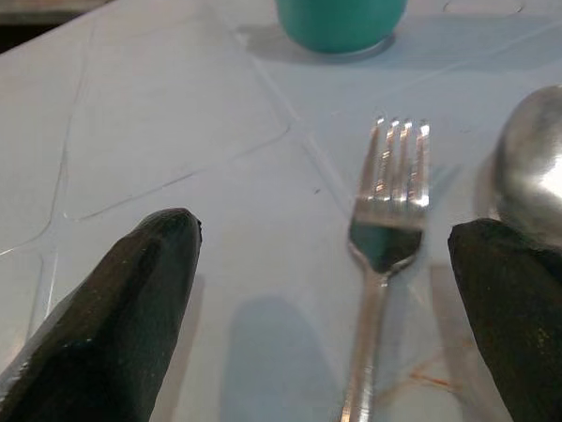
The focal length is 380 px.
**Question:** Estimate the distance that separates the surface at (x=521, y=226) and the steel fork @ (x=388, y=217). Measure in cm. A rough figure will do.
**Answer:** 4 cm

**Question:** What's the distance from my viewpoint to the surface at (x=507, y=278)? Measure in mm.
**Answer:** 75 mm

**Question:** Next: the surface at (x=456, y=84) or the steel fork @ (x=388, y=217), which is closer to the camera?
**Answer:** the steel fork @ (x=388, y=217)

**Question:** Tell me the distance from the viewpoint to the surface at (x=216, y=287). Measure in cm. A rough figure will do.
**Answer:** 11 cm

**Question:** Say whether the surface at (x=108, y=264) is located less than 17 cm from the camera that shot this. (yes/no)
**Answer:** yes

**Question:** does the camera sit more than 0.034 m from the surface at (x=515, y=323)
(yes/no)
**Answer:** yes

